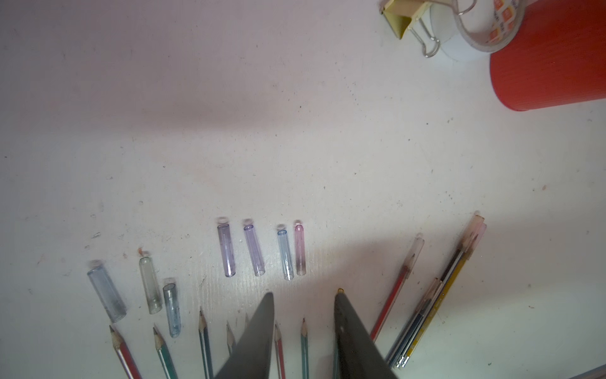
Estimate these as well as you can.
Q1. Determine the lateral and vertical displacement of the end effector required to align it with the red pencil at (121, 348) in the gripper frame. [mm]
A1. left: 166 mm and down: 120 mm

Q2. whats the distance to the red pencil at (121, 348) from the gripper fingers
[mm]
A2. 210 mm

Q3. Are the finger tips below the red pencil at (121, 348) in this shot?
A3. no

